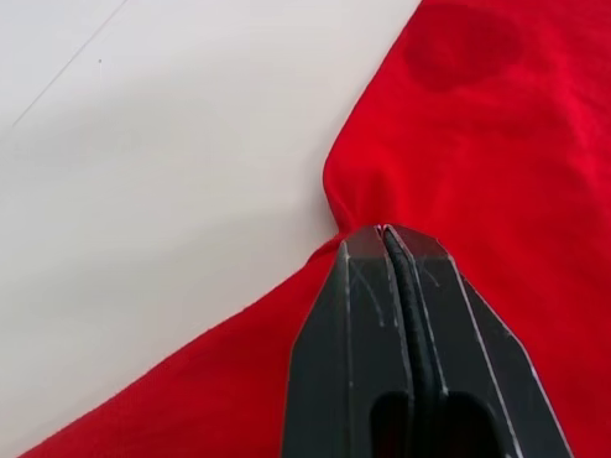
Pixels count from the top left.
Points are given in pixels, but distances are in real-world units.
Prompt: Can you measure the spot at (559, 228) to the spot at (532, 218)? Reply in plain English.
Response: Around 0.006m.

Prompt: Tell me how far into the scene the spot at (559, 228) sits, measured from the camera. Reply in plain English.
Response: It's 0.112m away.

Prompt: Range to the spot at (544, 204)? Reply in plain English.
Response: 0.116m, roughly.

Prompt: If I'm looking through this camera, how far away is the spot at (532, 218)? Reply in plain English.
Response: Depth: 0.115m.

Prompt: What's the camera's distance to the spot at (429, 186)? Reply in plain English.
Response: Its depth is about 0.120m.

